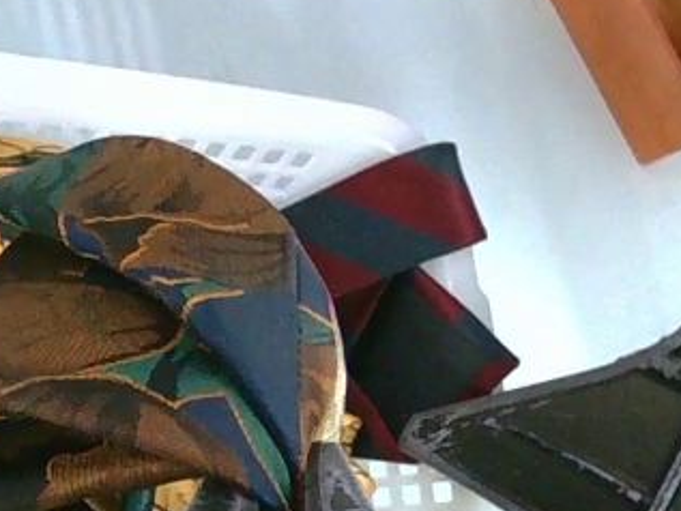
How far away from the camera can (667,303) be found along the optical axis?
52.9 centimetres

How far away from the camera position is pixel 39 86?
255 mm

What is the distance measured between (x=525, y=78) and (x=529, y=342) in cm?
14.7

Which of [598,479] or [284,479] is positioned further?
[598,479]

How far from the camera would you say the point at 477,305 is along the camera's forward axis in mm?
318

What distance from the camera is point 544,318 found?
475 mm

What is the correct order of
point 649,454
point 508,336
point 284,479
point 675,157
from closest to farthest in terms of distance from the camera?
point 284,479, point 649,454, point 508,336, point 675,157

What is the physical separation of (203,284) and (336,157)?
0.194m

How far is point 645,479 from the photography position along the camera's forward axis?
271 millimetres

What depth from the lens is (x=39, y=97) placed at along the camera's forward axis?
0.840 feet

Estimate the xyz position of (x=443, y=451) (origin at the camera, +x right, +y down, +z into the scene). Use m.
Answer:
(0.033, 0.063, 0.293)

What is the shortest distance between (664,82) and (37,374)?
0.453 metres

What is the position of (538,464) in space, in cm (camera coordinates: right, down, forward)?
(6.1, 6.5, 28.2)

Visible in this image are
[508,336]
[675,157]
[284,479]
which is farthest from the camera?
[675,157]

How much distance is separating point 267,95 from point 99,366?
6.92 inches

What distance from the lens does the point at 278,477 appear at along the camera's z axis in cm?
11.2

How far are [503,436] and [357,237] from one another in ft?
0.270

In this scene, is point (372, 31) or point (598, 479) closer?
point (598, 479)

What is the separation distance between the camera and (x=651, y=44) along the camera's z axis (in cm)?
50.7

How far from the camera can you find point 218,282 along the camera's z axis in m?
0.129

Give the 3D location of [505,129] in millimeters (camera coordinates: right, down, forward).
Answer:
(86, -64, 497)

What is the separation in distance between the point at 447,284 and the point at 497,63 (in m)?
0.226

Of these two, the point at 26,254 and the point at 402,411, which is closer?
the point at 26,254
